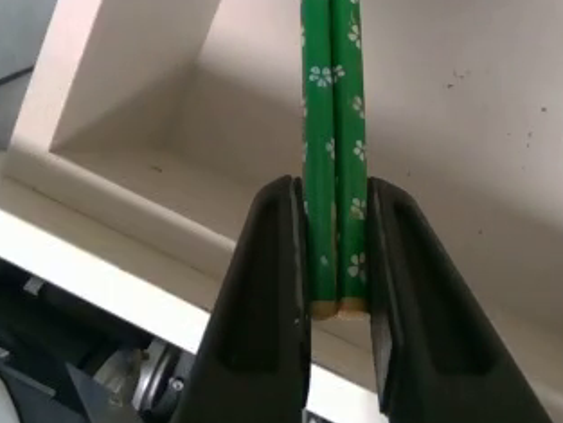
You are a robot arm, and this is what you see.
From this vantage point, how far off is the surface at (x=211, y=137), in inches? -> 15 inches.
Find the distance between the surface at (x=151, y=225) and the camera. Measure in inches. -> 10 inches.
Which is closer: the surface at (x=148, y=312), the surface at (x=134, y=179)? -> The surface at (x=148, y=312).
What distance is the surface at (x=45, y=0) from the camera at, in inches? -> 32 inches.
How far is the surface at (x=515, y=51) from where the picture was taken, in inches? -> 14 inches.
